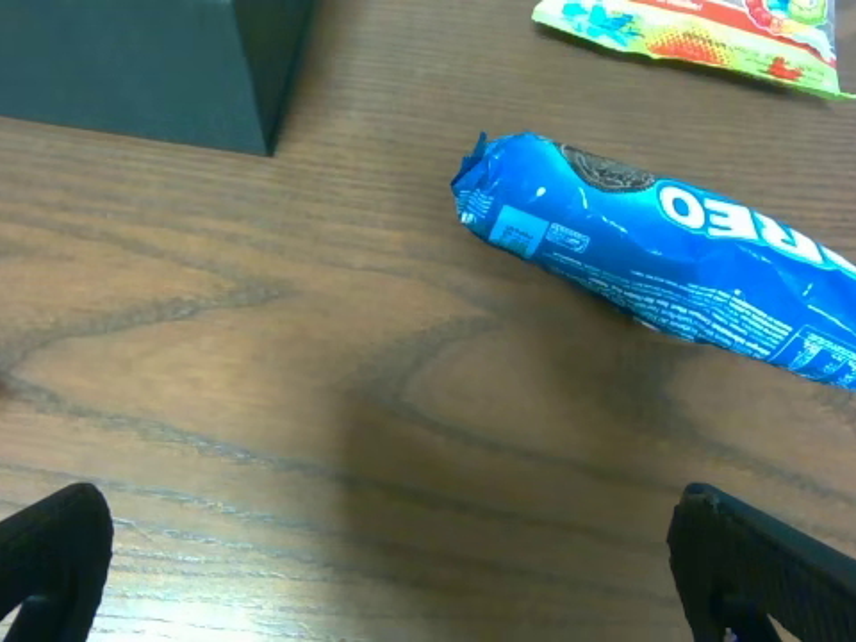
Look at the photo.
In a straight line, how far is the blue Oreo packet from the fingertips? No need to be exact. Answer in a sentence.
Answer:
The blue Oreo packet is 15 cm away.
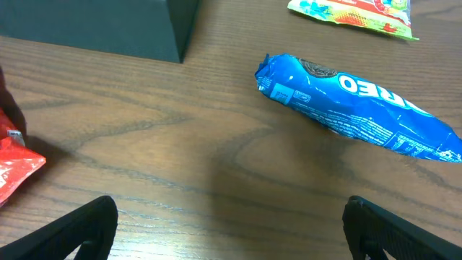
In a straight line, how far is the red packet at (x=22, y=162) from the fingertips? No need to be exact. Answer in a sentence.
Answer:
The red packet at (x=22, y=162) is 17 cm away.
